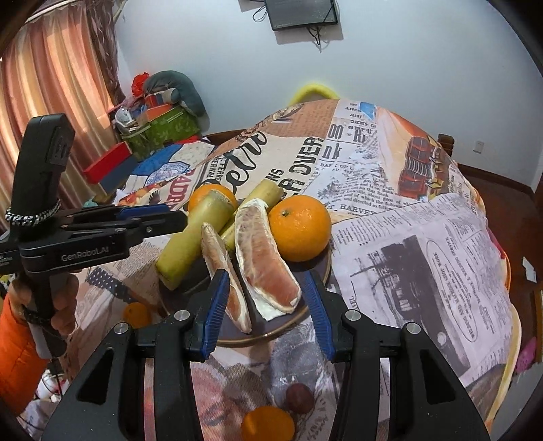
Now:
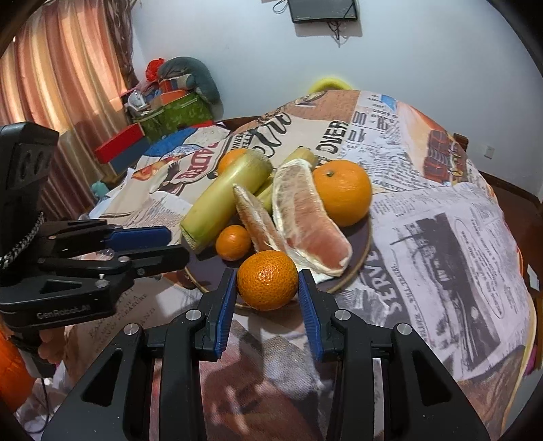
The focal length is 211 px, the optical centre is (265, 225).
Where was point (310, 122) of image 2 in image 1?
[285, 140]
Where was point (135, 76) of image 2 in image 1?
[121, 91]
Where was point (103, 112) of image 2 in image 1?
[91, 129]
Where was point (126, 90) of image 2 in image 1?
[113, 106]
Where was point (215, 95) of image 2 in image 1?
[200, 108]
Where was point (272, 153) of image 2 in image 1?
[245, 178]
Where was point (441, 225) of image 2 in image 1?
[409, 250]
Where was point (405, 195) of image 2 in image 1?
[373, 219]
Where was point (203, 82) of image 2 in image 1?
[188, 95]
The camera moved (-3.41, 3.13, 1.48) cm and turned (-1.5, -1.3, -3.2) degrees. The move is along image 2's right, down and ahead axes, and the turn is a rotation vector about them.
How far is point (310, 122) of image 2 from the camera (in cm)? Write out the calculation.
Match in image 1: (285, 140)
Lens distortion: too large to triangulate
Estimated depth ~ 42.0 cm
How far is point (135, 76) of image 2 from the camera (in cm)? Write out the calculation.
Match in image 1: (121, 91)
Lens distortion: too large to triangulate
Estimated depth ~ 134.0 cm
